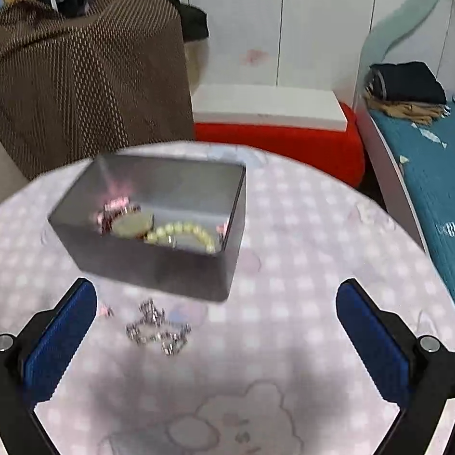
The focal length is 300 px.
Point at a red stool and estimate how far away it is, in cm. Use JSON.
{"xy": [293, 145], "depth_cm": 109.1}
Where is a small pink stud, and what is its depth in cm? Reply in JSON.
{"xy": [106, 311], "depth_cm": 22.2}
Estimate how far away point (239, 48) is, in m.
1.199
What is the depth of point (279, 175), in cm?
33.4
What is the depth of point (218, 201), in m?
0.279
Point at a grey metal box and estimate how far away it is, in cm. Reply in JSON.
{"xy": [163, 265], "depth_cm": 20.2}
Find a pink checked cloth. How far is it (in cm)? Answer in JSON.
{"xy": [303, 270], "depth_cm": 24.3}
